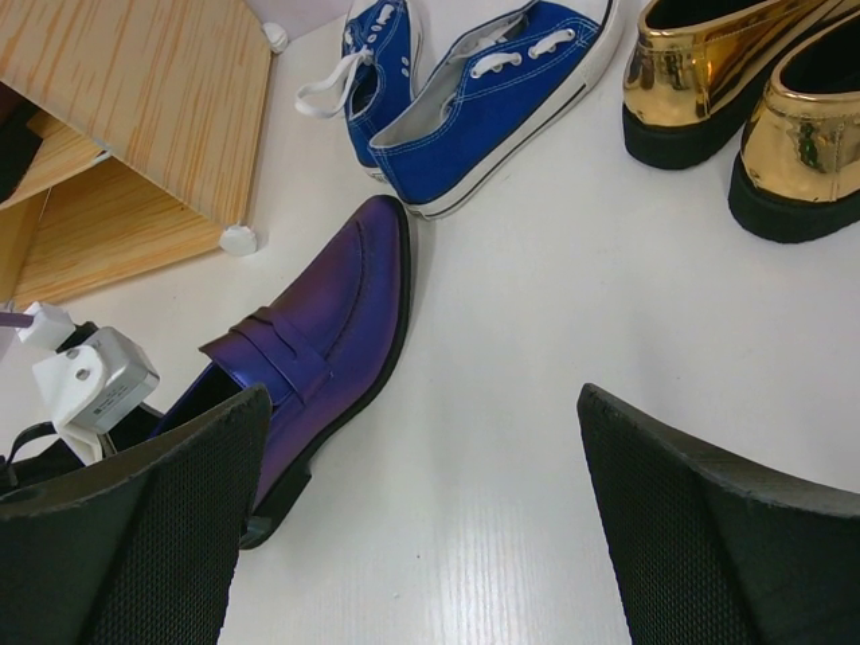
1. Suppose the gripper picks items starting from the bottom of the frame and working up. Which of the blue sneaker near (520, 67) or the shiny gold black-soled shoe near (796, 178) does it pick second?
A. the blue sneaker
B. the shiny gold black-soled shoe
A.
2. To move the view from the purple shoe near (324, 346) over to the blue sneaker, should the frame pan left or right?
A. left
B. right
B.
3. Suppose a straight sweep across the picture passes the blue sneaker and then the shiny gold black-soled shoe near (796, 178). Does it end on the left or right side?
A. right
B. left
A.
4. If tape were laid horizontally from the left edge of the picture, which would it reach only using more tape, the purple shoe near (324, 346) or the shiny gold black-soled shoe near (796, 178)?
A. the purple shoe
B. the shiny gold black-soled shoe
B.
